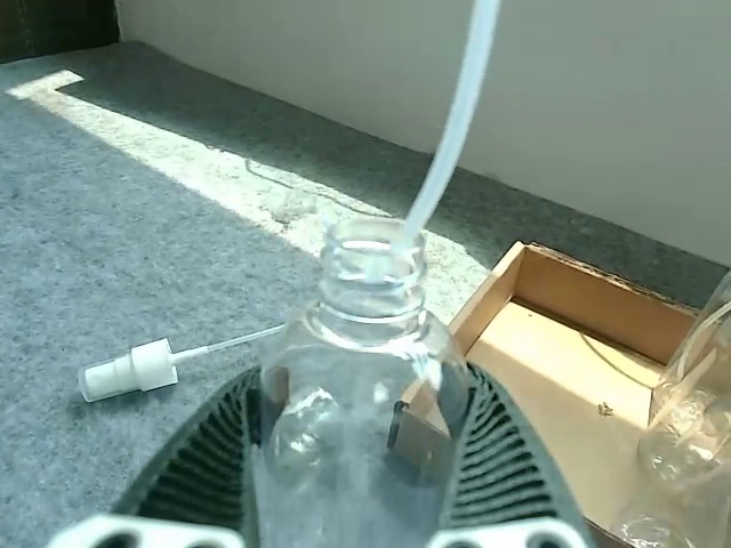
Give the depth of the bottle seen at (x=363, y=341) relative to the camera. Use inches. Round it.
4 inches
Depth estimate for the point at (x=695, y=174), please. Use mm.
376 millimetres
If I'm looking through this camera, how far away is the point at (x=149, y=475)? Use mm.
81 millimetres
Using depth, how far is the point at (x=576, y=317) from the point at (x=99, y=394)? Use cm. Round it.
26 centimetres
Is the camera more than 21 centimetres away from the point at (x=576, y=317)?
Yes
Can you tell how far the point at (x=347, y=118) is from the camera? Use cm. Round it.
52 centimetres
